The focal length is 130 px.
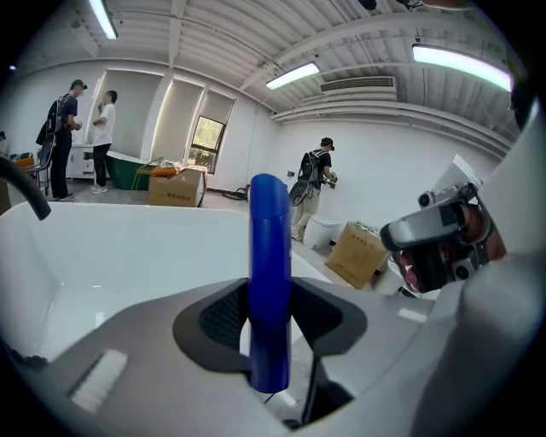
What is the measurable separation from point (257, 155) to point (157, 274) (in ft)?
12.047

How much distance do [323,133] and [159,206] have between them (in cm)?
318.0

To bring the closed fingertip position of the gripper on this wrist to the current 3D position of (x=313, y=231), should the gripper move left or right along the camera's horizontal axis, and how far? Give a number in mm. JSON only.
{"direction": "right", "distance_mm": 629}

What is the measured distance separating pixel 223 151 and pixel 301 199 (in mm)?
2484

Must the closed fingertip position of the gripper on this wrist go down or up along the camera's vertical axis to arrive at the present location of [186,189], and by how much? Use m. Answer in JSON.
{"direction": "up", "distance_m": 0.448}

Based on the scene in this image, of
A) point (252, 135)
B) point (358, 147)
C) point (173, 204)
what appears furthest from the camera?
point (252, 135)

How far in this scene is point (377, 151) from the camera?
1.709 meters

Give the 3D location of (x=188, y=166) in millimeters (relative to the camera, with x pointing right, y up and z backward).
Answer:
(-1266, 771, -1719)

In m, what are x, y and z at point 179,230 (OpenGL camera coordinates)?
(-0.469, -0.073, -0.578)

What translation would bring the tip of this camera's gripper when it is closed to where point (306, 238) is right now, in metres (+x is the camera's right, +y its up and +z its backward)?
(0.552, -0.291, -1.860)

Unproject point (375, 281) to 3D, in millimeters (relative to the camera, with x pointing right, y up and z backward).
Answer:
(1573, -972, -1503)

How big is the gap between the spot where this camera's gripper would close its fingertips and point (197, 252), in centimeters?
66.6

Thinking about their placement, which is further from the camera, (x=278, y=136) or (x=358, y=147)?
(x=278, y=136)

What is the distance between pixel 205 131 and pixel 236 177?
1.464 m

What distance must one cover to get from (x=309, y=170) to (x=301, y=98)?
2.135 meters

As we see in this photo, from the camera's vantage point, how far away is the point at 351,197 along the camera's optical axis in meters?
2.095

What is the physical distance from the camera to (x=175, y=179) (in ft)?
4.977

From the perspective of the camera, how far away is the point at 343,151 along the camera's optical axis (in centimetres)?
218.3

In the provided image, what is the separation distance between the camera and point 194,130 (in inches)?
93.59

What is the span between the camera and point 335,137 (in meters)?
2.280

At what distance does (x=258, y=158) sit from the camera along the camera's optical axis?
140.36 inches

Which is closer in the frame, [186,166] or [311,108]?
[311,108]

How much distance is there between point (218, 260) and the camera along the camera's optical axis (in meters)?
0.696

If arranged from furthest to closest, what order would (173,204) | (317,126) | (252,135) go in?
(252,135)
(317,126)
(173,204)

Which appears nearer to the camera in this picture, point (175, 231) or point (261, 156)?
point (175, 231)

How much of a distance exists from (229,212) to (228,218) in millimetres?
41

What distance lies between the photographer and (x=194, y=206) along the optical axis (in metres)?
1.783
